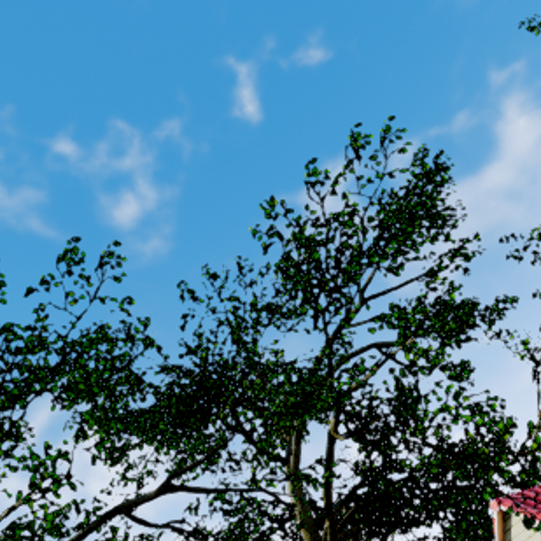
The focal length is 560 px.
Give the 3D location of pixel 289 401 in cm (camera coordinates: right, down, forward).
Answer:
(34, 243, 1050)

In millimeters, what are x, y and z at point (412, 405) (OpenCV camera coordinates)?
(8484, 8080, 34188)

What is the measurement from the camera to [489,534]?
84.4 ft

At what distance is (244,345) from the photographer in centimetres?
2684

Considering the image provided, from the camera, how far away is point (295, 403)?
1085cm

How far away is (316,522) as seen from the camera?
26.1 m

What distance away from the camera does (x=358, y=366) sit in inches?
421

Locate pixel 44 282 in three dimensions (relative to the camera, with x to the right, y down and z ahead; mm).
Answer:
(-3277, 167, 8030)

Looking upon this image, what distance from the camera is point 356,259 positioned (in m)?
19.3

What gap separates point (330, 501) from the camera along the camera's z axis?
24.3m

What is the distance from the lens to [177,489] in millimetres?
10859

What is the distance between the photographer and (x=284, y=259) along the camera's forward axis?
19.7m
